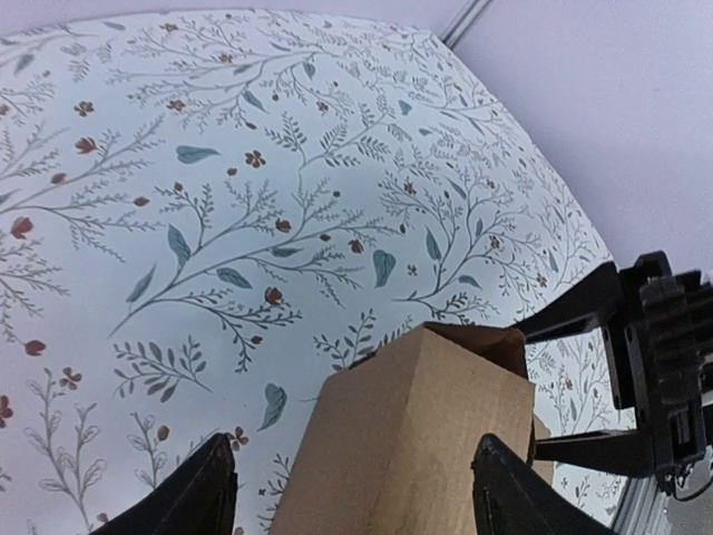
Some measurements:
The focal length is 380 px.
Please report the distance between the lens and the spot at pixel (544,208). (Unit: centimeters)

In camera coordinates, the spot at pixel (544,208) has a depth of 46.4 centimeters.

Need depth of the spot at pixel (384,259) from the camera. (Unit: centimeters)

Looking through the camera, the spot at pixel (384,259) is about 28.5 centimeters away.

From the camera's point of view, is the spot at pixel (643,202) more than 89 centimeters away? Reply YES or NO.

NO.

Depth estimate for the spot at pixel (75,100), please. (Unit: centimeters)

The distance between the lens and the spot at pixel (75,100) is 21.7 centimeters.

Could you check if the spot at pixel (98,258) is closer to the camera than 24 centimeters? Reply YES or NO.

YES.

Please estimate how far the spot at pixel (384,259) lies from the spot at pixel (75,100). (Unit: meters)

The spot at pixel (384,259) and the spot at pixel (75,100) are 0.272 meters apart.

